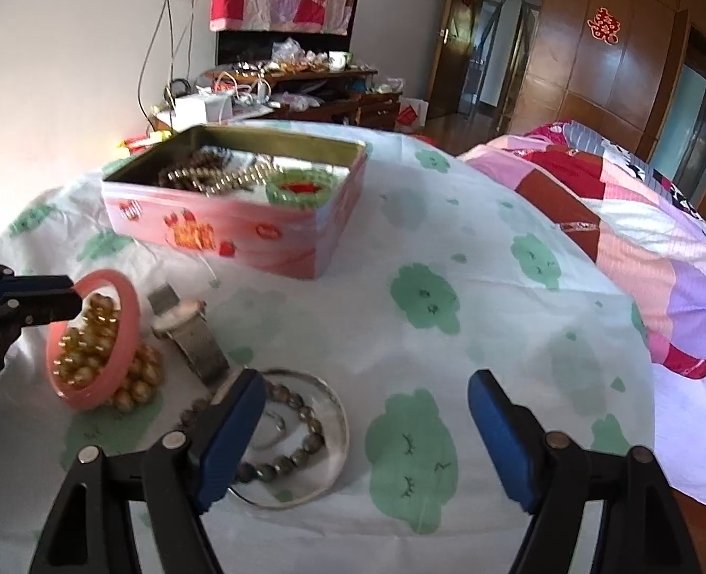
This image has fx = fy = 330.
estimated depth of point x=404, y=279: 0.22 m
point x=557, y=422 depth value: 0.14 m
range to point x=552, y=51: 1.85 m
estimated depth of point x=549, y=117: 2.22 m
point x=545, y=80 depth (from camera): 2.06 m
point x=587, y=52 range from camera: 1.63 m
